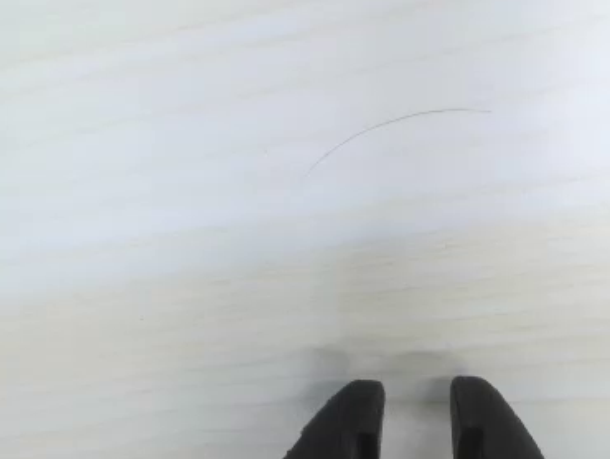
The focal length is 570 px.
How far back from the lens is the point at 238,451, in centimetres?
Maybe 14.1 cm.

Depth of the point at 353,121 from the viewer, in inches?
The depth is 5.2 in.

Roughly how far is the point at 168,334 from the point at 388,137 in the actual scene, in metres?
My estimate is 0.072 m.

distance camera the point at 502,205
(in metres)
I'd estimate 0.127 m.

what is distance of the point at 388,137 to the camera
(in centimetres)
The depth is 13.2 cm.

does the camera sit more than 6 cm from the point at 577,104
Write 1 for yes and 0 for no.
1

